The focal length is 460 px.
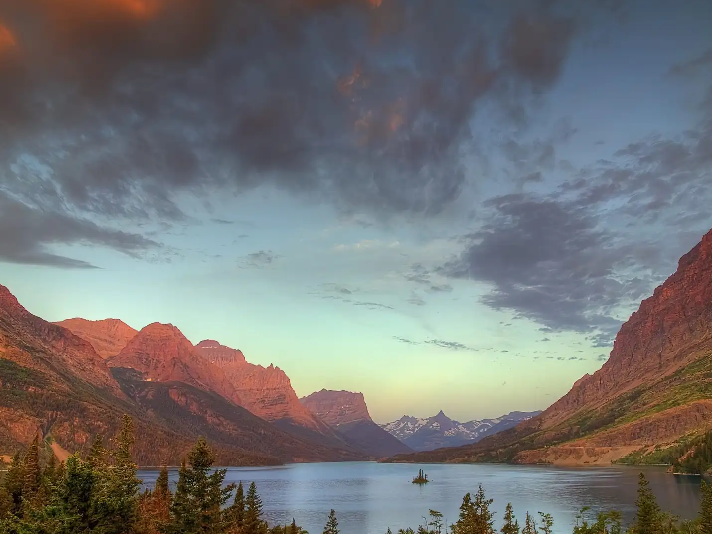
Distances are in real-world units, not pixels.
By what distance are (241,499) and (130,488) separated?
45.6 m

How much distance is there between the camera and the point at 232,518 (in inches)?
1886

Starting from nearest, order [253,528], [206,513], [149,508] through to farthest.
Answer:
[206,513] < [149,508] < [253,528]

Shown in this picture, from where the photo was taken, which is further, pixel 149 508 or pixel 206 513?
pixel 149 508

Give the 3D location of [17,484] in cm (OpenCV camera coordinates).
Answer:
(-3601, 2341, 4815)

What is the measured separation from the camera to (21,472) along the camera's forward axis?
49.0m

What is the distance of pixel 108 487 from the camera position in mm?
25922

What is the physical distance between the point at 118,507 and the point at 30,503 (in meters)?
17.2

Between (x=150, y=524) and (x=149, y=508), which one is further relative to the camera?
(x=149, y=508)

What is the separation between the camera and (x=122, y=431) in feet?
133

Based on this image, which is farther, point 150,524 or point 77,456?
point 150,524

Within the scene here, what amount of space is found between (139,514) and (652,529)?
134ft

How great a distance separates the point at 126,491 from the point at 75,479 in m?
3.90

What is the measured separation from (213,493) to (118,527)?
19.7 ft

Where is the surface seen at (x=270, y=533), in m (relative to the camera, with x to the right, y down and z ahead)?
(-13.11, 41.04, 67.57)

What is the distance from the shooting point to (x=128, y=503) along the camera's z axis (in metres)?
26.9

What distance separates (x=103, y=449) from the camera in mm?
38256

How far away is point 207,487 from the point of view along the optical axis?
25789 millimetres

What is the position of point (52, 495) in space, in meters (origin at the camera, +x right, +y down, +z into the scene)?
(-17.30, 13.21, 25.72)

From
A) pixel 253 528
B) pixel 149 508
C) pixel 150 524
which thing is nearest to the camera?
pixel 150 524

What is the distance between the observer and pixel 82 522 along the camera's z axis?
966 inches

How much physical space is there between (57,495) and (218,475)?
8.83 m

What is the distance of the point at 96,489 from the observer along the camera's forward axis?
25.3 m
